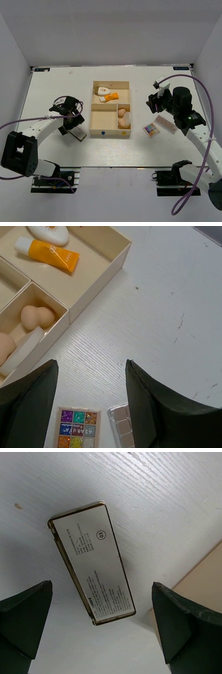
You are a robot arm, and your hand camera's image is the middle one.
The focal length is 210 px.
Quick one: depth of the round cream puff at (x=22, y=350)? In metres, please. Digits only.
0.269
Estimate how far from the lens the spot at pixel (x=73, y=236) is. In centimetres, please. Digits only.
42.9
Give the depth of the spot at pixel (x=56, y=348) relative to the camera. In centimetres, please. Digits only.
36.1
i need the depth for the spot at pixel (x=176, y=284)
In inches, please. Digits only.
17.3
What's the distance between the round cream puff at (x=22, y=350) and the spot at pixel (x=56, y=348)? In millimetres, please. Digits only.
95
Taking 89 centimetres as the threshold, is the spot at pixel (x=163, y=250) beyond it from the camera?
no
